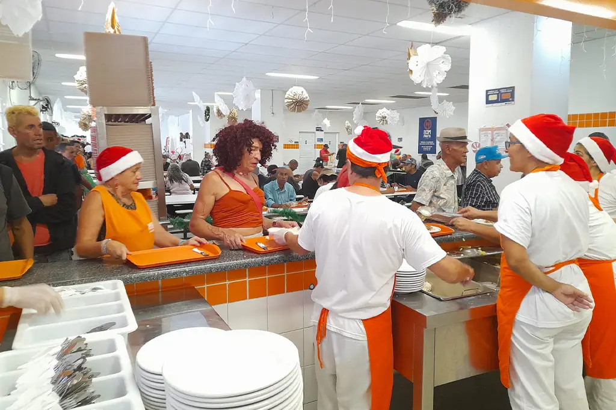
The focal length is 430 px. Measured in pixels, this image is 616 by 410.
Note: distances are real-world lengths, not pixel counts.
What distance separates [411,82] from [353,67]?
2.74 m

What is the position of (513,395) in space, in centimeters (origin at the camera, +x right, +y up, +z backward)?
(107, -100, -223)

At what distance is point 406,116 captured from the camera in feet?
65.9

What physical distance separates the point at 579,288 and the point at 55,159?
12.6 feet

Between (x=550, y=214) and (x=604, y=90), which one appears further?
(x=604, y=90)

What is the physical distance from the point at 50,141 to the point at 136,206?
2413 millimetres

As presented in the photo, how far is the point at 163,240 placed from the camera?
266cm

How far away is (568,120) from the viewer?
7.15m

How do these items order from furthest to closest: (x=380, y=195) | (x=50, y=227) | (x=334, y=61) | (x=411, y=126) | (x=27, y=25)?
(x=411, y=126) > (x=334, y=61) > (x=50, y=227) > (x=27, y=25) > (x=380, y=195)

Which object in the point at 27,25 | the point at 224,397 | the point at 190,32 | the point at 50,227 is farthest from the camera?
the point at 190,32

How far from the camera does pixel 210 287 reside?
7.36 feet

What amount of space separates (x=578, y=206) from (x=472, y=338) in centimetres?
88

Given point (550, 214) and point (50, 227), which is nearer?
point (550, 214)

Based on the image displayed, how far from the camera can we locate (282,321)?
2.49 meters

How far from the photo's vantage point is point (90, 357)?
1.12 metres

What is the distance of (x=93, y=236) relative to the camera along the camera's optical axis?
227cm

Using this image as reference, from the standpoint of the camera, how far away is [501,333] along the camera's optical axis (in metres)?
2.27

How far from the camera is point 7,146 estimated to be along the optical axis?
893cm

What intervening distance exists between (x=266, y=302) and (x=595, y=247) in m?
1.87

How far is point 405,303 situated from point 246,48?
6.39 metres

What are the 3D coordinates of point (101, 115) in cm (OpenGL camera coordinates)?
(-152, 66, -315)

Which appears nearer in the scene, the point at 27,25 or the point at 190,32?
the point at 27,25

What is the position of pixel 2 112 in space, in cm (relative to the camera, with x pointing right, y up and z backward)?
(-599, 181, -839)
